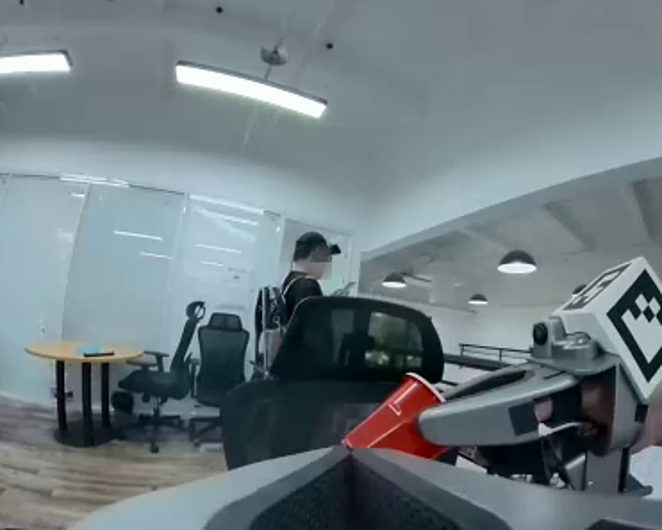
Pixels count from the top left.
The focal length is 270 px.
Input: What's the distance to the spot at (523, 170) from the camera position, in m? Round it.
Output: Around 1.7 m.
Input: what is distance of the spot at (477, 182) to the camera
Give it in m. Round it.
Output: Around 2.1 m.
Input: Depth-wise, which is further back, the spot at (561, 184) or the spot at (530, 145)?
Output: The spot at (530, 145).
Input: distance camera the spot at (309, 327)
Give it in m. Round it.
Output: Around 0.5 m.
